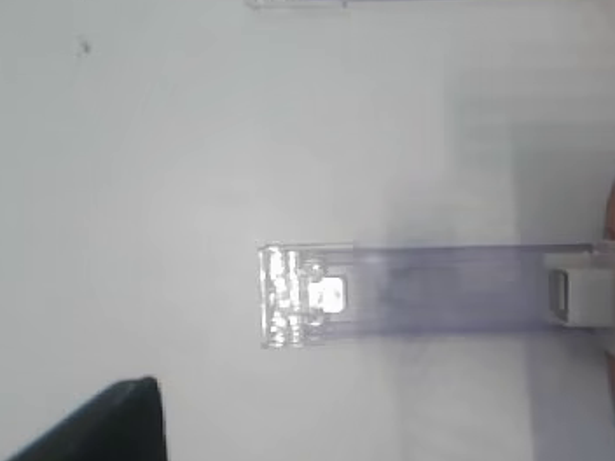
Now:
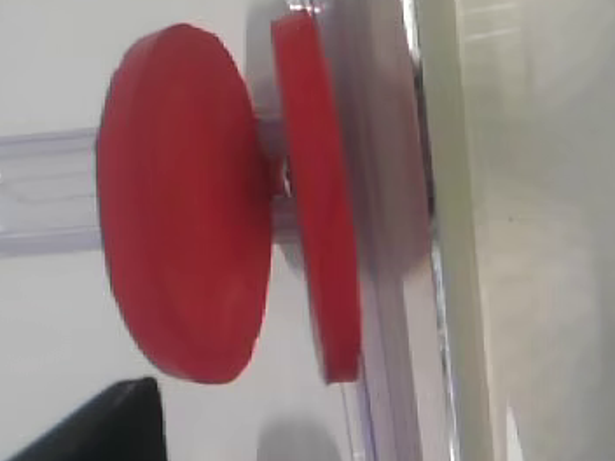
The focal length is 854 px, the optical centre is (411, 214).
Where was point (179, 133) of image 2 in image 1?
out of view
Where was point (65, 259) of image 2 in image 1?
[477, 6]
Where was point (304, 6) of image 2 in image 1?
out of view
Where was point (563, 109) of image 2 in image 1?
out of view
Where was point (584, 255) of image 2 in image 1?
out of view
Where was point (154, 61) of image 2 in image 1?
out of view
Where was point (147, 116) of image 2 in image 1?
out of view
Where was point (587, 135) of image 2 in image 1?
out of view
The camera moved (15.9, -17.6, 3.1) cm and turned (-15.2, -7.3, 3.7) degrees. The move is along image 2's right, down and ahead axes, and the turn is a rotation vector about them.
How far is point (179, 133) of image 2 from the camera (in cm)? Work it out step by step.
In image 1: out of view, so can't triangulate
Depth by eye ≈ 17.8 cm
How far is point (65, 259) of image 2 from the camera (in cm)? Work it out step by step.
In image 1: (477, 6)
Lens distortion: small
Without the rotation = (477, 6) rotated by (15.2, 7.3, -3.7) degrees = (579, -272)
Parallax in y = -272 - 259 = -531 px
Pixels from centre = -272 - 214 = -486 px
Depth = (focal length × move down - pixels from centre × move ahead) / parallax = (854 × (-17.6) - (-486) × 3.1) / (-531) = (-15030.4 - (-1506.6)) / (-531) = -13523.8 / (-531) = 25.5 cm
